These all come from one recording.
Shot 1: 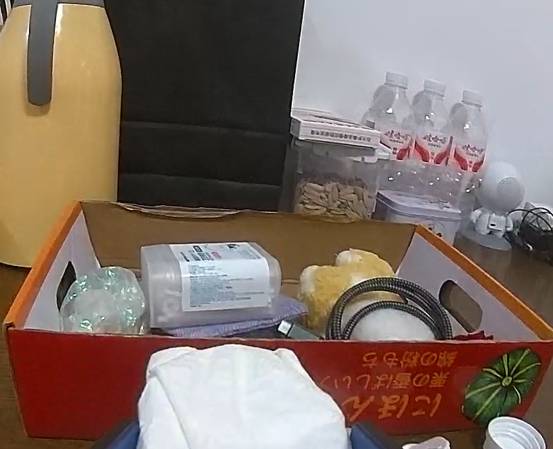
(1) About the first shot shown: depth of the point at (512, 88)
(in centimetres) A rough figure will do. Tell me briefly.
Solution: 74cm or so.
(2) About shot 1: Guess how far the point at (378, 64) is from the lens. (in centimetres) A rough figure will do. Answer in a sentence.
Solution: It's about 70cm away.
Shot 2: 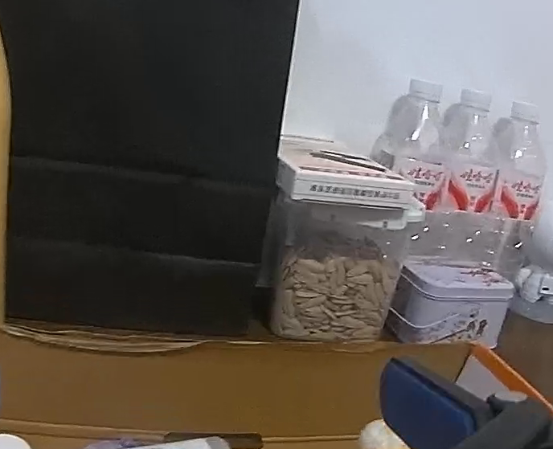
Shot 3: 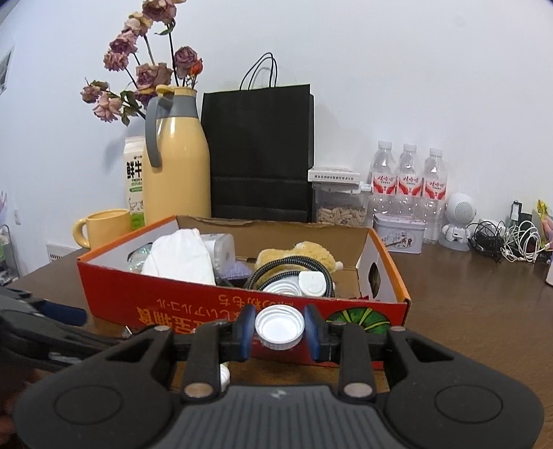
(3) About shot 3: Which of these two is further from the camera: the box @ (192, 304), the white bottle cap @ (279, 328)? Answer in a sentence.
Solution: The box is the farther one.
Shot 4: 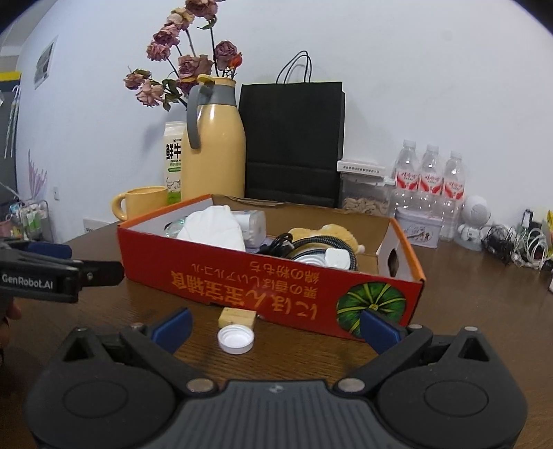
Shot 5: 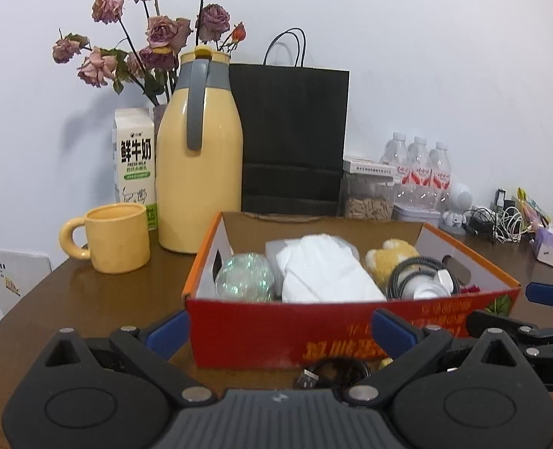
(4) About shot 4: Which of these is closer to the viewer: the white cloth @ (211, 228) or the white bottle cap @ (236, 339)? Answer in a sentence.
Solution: It looks like the white bottle cap is nearer.
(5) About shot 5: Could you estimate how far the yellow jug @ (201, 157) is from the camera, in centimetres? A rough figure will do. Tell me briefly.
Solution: 38cm from the camera.
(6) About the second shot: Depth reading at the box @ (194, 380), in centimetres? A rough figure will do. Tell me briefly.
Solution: About 32cm from the camera.
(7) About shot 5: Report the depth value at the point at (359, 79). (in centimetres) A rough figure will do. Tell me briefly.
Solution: Approximately 59cm.
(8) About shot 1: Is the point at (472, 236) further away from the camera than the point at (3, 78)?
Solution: Yes.
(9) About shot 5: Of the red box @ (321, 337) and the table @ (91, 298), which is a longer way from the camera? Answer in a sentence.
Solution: The table sits farther back.
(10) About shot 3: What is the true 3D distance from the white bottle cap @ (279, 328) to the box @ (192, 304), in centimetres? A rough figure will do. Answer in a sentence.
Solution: The distance is about 12cm.
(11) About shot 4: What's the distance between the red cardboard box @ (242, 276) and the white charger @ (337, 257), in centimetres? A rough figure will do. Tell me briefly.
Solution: roughly 10cm
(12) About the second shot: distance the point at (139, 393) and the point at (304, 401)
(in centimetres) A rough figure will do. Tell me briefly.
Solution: roughly 10cm
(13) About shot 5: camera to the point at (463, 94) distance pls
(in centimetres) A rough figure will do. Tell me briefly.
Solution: Somewhere near 60cm.
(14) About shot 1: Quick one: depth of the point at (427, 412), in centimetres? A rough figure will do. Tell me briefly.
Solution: Roughly 28cm.
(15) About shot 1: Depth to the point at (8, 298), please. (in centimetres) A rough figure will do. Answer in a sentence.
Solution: It's about 38cm away.
